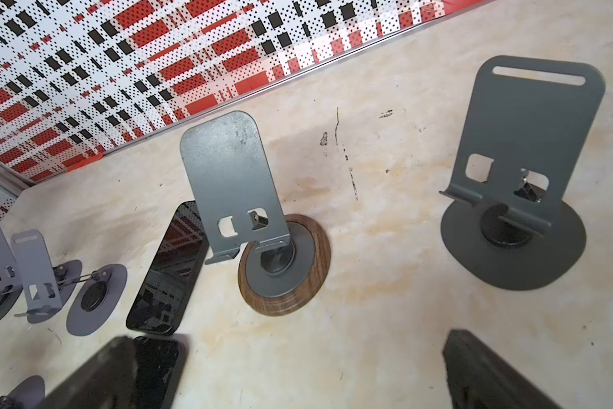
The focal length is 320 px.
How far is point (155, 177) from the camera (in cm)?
50.6
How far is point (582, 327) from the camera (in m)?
0.185
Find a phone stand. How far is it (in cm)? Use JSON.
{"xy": [521, 258], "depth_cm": 21.8}
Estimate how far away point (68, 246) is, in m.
0.496
